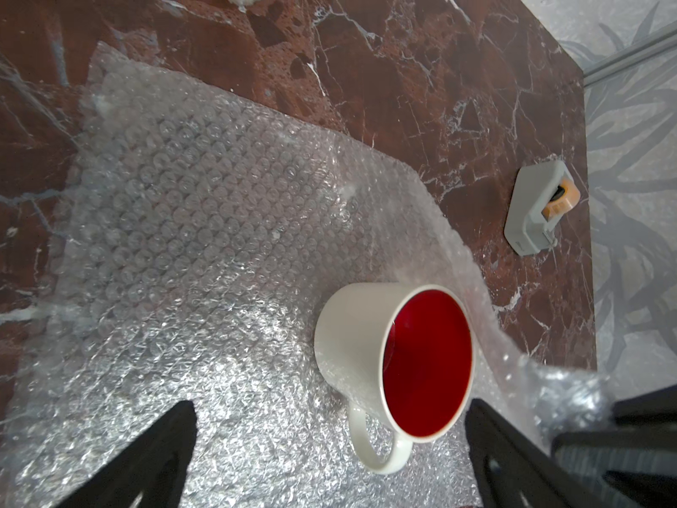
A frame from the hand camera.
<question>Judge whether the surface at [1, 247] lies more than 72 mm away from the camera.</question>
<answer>yes</answer>
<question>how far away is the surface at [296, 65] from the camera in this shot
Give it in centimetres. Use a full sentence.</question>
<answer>The z-distance from the camera to the surface at [296, 65] is 22.9 cm.</answer>
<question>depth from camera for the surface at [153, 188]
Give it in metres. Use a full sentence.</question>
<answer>The depth of the surface at [153, 188] is 0.168 m.</answer>
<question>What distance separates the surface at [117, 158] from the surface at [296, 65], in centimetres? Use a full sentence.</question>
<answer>Going straight from the surface at [117, 158] to the surface at [296, 65] covers 14.8 cm.</answer>
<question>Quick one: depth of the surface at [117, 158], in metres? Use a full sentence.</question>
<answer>The camera is separated from the surface at [117, 158] by 0.159 m.</answer>
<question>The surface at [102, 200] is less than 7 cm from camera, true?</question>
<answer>no</answer>
